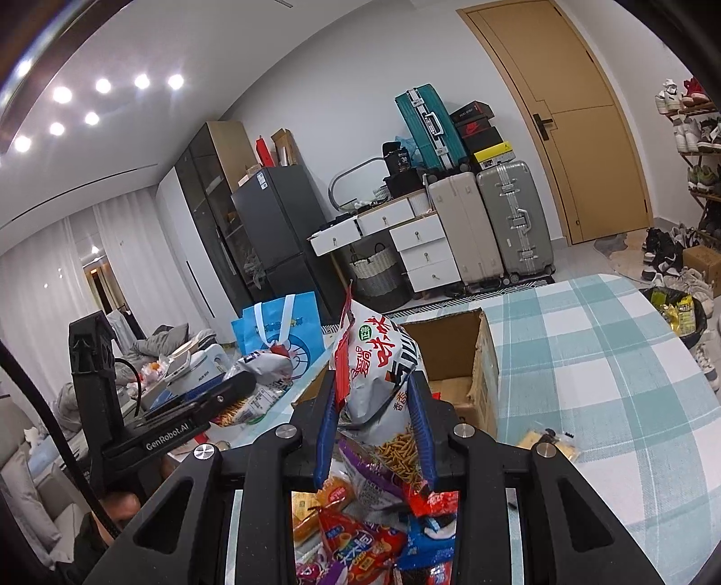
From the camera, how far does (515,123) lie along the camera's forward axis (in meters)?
1.713

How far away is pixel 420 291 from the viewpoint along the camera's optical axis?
2.106 meters

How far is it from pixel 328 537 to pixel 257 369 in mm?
158

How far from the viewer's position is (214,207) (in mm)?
2610

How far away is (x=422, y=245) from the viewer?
1920 mm

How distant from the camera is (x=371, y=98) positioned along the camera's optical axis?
6.535 feet

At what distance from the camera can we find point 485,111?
1.516 metres

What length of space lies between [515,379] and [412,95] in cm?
194.9

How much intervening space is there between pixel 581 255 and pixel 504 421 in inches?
84.42

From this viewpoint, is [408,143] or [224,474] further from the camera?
[408,143]

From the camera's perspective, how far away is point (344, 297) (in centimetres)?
255.7

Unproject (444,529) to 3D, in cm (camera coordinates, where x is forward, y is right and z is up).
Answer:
(14.8, 5.0, -15.6)

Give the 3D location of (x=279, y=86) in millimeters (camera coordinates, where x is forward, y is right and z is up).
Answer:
(2153, -1038, 2486)

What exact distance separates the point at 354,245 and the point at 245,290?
4.704 ft

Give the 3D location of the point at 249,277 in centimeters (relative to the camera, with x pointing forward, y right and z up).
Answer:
(291.5, -141.7, 39.3)

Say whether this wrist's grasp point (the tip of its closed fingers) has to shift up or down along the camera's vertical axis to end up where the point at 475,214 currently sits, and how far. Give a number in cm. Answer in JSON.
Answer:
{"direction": "up", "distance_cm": 68.2}

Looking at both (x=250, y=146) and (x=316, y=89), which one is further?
(x=250, y=146)

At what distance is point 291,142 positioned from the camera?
2431 mm

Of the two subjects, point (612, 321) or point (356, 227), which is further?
point (356, 227)

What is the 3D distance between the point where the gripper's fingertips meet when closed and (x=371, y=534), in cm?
14.1

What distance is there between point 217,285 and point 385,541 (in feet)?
11.962

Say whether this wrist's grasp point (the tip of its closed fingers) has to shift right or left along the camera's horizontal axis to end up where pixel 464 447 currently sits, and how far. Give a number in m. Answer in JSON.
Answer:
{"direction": "right", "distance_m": 0.025}

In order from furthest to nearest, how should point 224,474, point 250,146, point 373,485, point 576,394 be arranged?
1. point 250,146
2. point 576,394
3. point 373,485
4. point 224,474

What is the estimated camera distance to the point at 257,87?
2218 millimetres

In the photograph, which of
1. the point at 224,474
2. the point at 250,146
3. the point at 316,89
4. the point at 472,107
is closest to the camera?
the point at 224,474

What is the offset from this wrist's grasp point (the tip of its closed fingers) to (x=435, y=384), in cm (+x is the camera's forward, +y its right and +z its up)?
(23.8, 8.3, -6.4)

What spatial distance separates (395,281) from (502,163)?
4.039 feet
